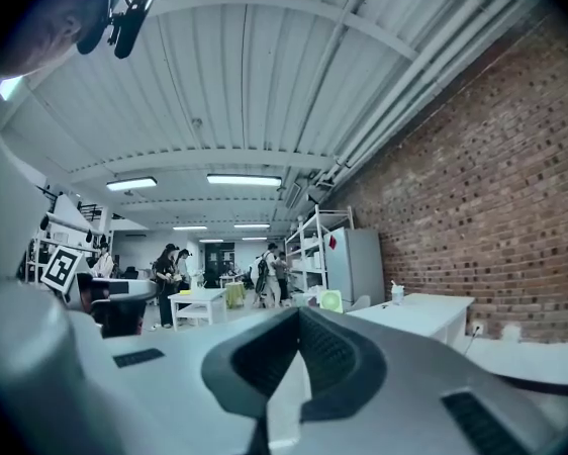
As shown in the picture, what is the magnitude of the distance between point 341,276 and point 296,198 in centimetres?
224.5

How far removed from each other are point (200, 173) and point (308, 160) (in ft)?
6.86

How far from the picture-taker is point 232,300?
12.645ft

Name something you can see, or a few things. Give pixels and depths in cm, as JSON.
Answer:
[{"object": "desk", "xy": [426, 314], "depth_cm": 63.3}]

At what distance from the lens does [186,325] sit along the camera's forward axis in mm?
2380

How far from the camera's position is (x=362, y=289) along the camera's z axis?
4.960 feet

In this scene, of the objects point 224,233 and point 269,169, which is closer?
point 269,169

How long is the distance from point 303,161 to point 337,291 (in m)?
2.13

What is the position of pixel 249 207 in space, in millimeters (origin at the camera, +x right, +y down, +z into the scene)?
(-1037, -583, 4496)

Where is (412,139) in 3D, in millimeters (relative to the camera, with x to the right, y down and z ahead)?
(1365, -976, 1179)

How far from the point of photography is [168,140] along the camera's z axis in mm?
1836

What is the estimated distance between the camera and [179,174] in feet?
8.91

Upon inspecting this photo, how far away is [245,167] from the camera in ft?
8.93

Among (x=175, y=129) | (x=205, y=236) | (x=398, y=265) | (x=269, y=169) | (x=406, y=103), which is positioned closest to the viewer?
(x=406, y=103)

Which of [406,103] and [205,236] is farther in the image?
[205,236]

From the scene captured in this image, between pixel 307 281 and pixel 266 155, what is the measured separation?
7.886 ft

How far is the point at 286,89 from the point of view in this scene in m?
1.34

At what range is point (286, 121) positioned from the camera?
5.871 feet
